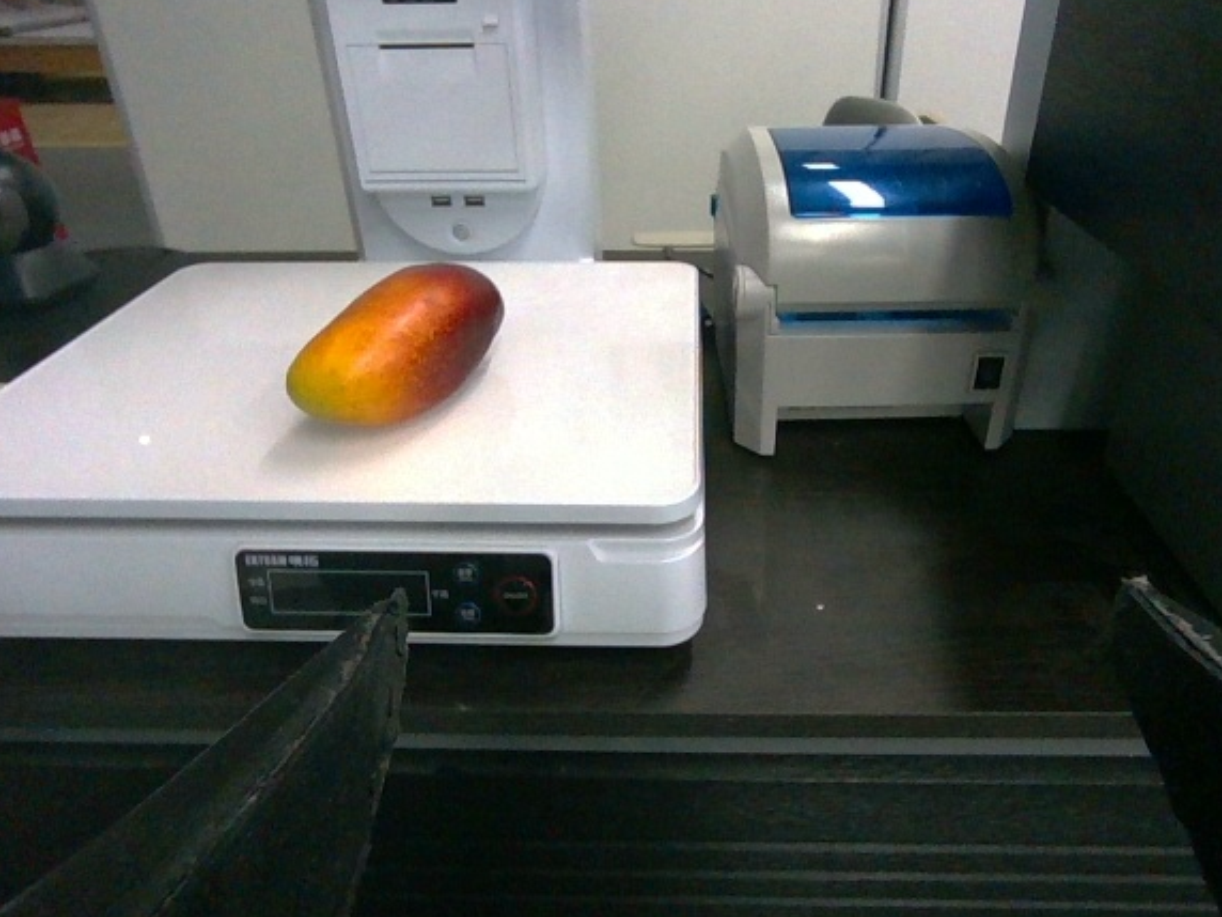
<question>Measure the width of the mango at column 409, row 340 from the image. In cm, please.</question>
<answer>Looks like 5.7 cm.</answer>
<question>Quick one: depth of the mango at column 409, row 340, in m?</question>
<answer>Roughly 0.375 m.</answer>
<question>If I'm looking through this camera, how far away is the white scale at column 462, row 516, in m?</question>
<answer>About 0.347 m from the camera.</answer>
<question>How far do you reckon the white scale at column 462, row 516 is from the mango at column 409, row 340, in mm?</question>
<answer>It comes to 84 mm.</answer>
